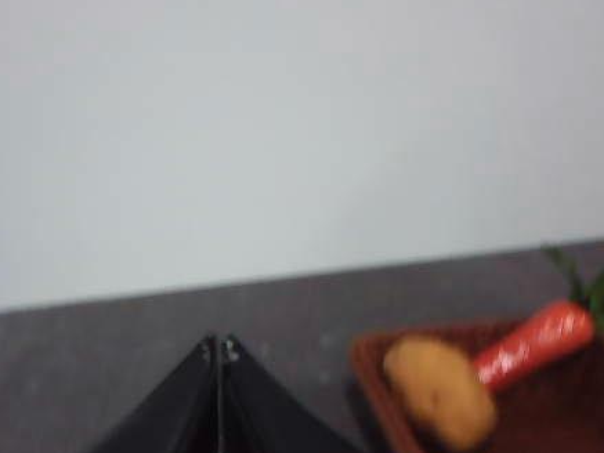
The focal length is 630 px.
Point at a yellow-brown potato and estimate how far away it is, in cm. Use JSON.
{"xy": [431, 374], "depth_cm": 44.1}
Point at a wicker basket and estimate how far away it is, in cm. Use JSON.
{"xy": [575, 421], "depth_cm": 46.8}
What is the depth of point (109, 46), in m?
0.737
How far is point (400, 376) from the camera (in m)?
0.452
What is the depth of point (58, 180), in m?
0.775
